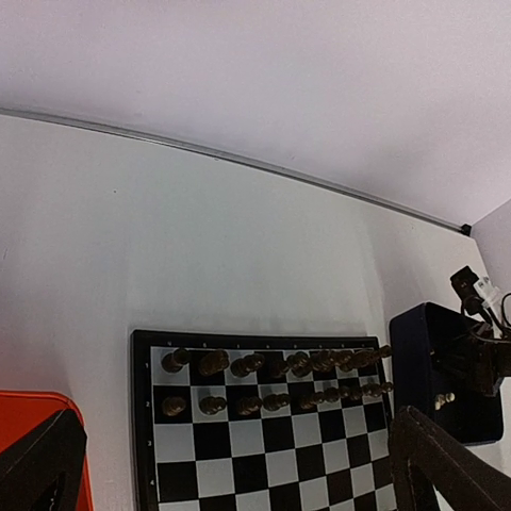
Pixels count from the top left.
### left or right for the metal strip near [22, 114]
Use a full sentence.
From the hand's current position, the metal strip near [22, 114] is to the left.

### Looking down the gripper's axis, how far ahead of the tips is the board near [292, 458]? No need to be exact. Use a full sentence.
Depth-wise, along the approach, the board near [292, 458] lies in front of the fingers by 5 inches.

### How far does the hand have to reach forward to get level with the metal strip near [22, 114]? No need to be exact. Use a full sentence.
The metal strip near [22, 114] lies ahead of the gripper tips, along the gripper axis, by 13 inches.

### Determine if the board near [292, 458] is positioned left of the end effector. Write 1 for yes and 0 for no.
0

### In the gripper's camera frame: up or down to point at the board near [292, 458]? Use a full sentence.
To face the board near [292, 458] head-on, the arm should shift in its camera frame down.

